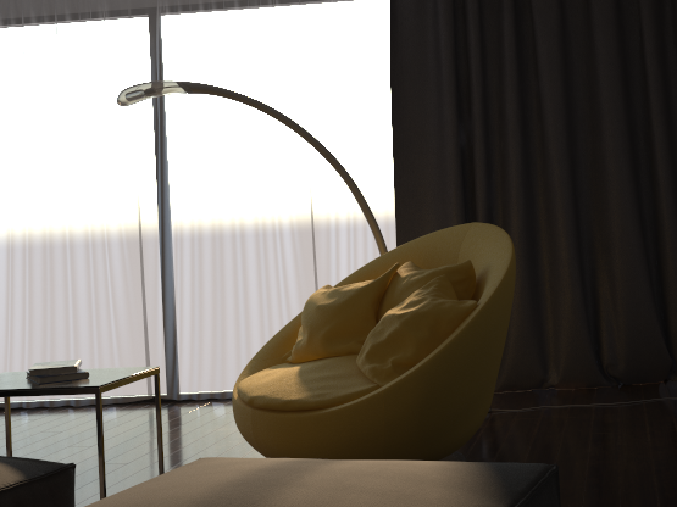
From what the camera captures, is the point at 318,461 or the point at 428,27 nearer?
the point at 318,461

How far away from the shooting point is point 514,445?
4823mm

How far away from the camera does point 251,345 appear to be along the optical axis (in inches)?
266

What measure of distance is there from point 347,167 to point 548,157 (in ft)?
4.25

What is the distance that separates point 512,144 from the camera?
20.0 ft

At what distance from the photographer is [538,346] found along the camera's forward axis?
20.4 feet

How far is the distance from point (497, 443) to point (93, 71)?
3.65 meters

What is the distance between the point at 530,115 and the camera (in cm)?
619

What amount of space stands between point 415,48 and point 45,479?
12.6 ft

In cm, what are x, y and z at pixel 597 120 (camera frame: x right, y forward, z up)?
(149, 607, 77)

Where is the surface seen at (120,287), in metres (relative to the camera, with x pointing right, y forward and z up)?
(-1.36, 6.89, -0.20)

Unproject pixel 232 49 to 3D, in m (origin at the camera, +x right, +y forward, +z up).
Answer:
(-0.66, 6.70, 1.28)

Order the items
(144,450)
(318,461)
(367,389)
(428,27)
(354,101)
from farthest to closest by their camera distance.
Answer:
(354,101) > (428,27) > (144,450) > (367,389) > (318,461)

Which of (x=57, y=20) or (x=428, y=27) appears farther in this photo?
(x=57, y=20)

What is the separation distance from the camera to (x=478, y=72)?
20.0 ft

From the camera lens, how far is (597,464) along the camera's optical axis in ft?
14.2

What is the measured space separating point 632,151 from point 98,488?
3.41m

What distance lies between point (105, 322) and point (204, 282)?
693 mm

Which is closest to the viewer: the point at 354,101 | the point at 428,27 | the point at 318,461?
the point at 318,461

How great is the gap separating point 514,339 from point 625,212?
973 millimetres

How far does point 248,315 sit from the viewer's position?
673 cm

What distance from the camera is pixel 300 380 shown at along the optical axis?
435 cm

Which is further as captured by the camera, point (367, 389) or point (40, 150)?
point (40, 150)
